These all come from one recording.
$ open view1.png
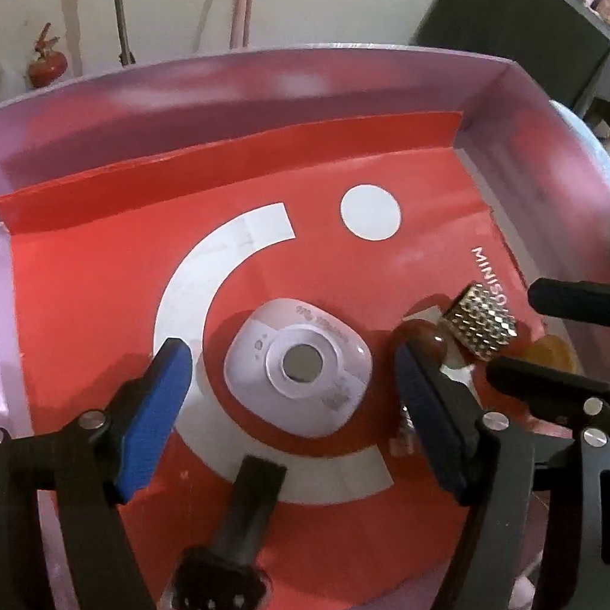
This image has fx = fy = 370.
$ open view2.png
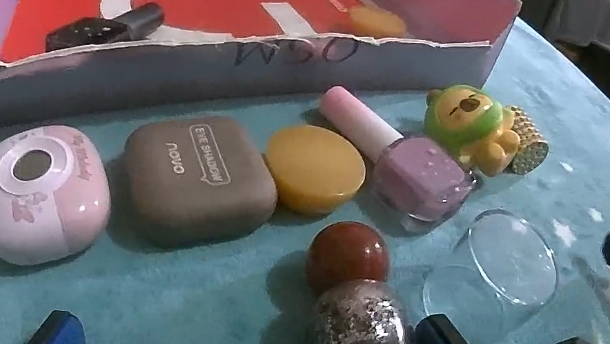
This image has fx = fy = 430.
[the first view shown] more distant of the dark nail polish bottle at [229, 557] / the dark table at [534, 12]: dark table
